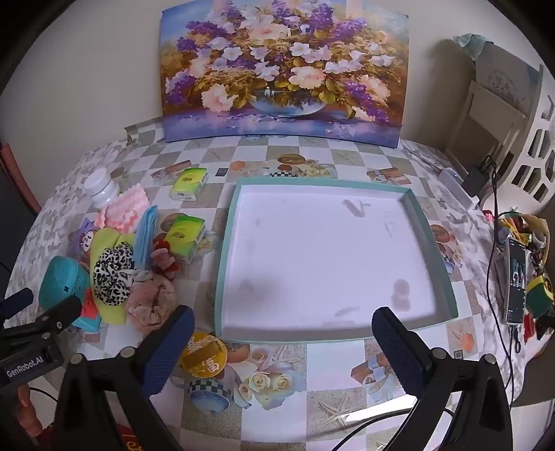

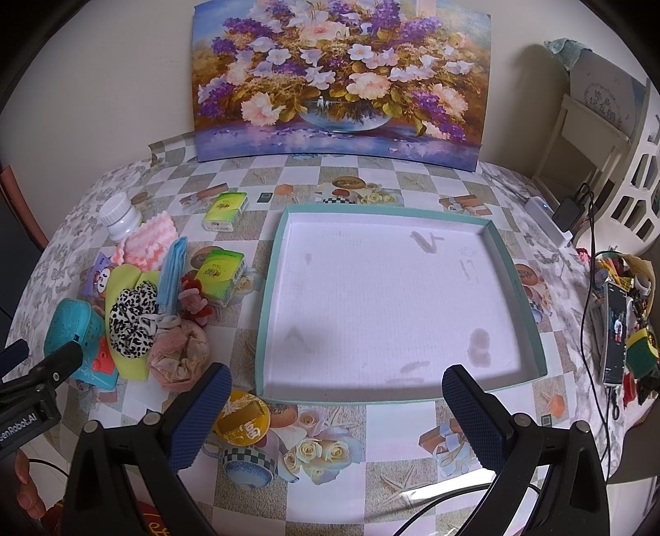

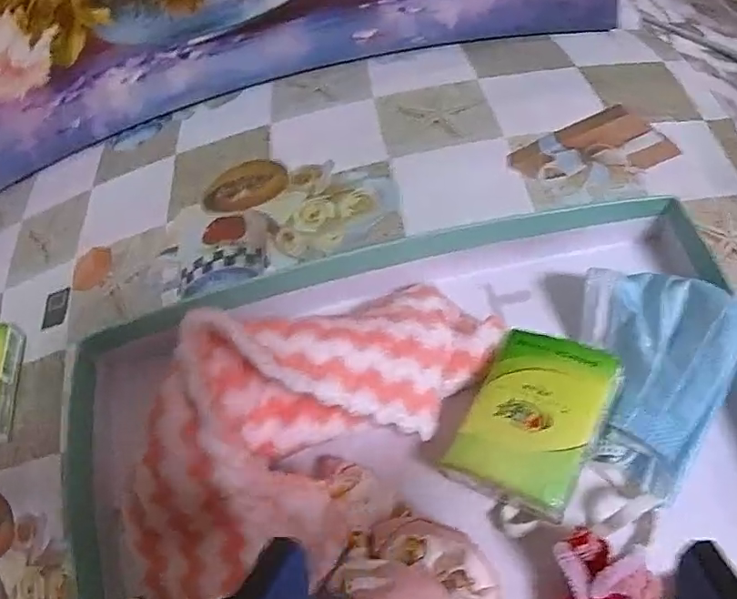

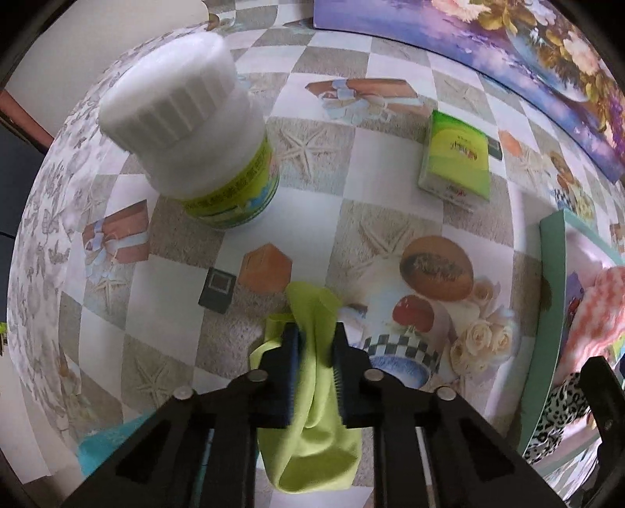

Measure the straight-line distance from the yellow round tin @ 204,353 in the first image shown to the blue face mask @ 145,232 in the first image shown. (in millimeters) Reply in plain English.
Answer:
The straight-line distance between the yellow round tin @ 204,353 in the first image shown and the blue face mask @ 145,232 in the first image shown is 167 millimetres.
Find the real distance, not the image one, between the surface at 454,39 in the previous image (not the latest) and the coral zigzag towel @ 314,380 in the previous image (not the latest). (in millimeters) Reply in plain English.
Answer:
As the crow flies, the surface at 454,39 in the previous image (not the latest) to the coral zigzag towel @ 314,380 in the previous image (not the latest) is 294 millimetres.
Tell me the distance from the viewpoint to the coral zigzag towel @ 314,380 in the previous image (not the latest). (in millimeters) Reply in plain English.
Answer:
Along the camera's viewing axis, the coral zigzag towel @ 314,380 in the previous image (not the latest) is 187 millimetres out.
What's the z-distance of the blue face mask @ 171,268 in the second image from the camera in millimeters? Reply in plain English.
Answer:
Along the camera's viewing axis, the blue face mask @ 171,268 in the second image is 231 millimetres out.
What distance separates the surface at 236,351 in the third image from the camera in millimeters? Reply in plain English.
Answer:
The surface at 236,351 in the third image has a depth from the camera of 178 millimetres.
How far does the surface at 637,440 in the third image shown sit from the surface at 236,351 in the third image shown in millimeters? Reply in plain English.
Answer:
The surface at 637,440 in the third image shown lies at a distance from the surface at 236,351 in the third image shown of about 148 millimetres.
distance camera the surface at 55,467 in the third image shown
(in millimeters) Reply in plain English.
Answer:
The surface at 55,467 in the third image shown lies at roughly 255 millimetres from the camera.
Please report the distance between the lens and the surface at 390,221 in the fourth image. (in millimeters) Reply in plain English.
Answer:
The camera is separated from the surface at 390,221 in the fourth image by 140 millimetres.
